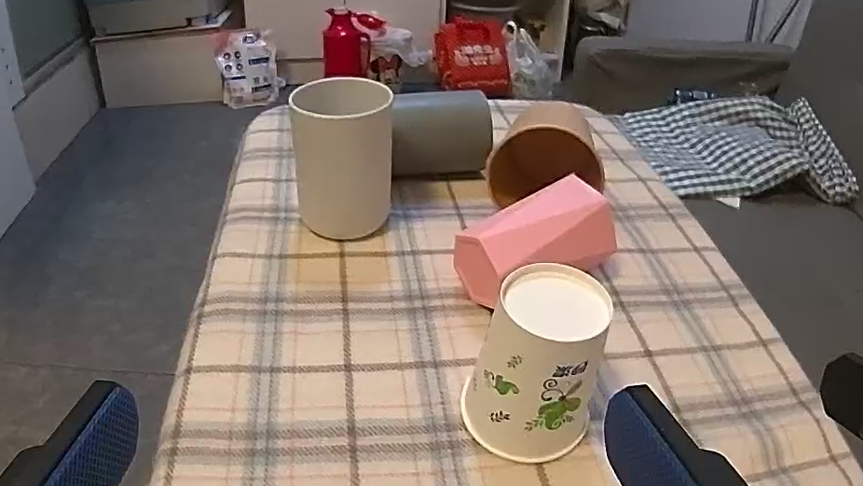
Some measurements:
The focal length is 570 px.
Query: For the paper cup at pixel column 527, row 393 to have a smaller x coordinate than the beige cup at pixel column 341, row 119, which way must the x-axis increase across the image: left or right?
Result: left
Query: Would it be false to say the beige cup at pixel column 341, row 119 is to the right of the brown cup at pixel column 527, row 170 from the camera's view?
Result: yes
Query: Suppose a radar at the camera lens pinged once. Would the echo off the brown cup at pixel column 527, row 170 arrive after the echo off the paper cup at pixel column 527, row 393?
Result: yes
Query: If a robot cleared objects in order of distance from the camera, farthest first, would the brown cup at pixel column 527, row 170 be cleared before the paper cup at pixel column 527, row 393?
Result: yes
